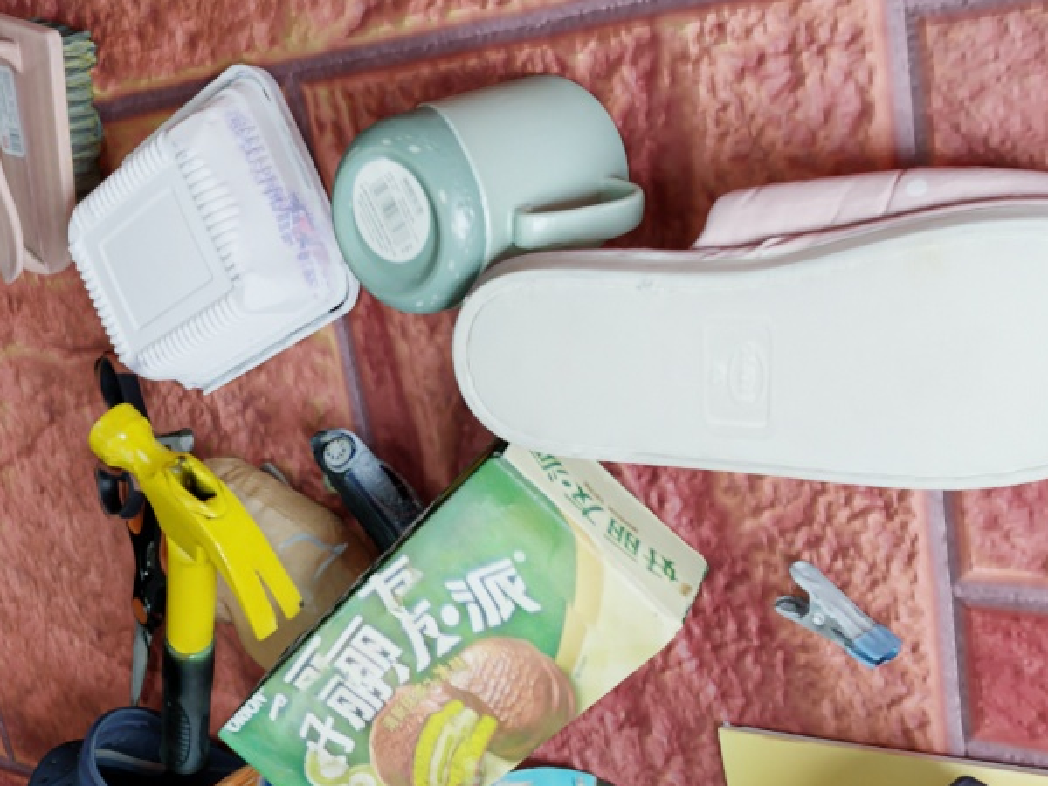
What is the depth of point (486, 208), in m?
0.623
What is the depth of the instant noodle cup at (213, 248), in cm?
85.8
